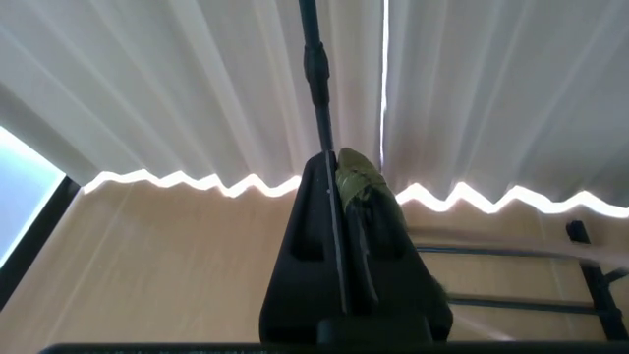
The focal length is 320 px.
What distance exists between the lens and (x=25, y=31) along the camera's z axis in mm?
826

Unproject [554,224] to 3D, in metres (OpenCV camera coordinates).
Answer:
(0.816, 0.164, 1.052)

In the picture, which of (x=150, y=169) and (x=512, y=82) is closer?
(x=512, y=82)

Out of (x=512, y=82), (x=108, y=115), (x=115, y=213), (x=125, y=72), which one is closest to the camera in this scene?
(x=512, y=82)

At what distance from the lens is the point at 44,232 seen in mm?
1297

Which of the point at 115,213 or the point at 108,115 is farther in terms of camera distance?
the point at 115,213

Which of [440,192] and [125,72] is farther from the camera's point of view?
[440,192]

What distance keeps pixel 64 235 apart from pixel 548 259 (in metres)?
1.799

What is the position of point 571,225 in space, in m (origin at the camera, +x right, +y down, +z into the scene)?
(0.857, 0.164, 1.034)

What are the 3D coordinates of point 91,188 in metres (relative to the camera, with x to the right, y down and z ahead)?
(-0.984, 0.057, 1.439)

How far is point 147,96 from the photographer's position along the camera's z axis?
954 mm

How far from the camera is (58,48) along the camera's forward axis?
33.61 inches

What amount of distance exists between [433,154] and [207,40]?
696 mm

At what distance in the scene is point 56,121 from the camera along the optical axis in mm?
1159

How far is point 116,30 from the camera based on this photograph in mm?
769

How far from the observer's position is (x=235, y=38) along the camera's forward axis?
735 mm

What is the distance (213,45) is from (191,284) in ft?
2.627

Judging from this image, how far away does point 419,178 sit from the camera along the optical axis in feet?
3.511

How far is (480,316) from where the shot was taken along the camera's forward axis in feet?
3.099

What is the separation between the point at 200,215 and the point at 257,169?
301 mm

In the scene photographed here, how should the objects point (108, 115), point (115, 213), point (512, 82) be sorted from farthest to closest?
1. point (115, 213)
2. point (108, 115)
3. point (512, 82)

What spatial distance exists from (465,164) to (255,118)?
65.3 centimetres

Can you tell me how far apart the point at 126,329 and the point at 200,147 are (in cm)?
65.1
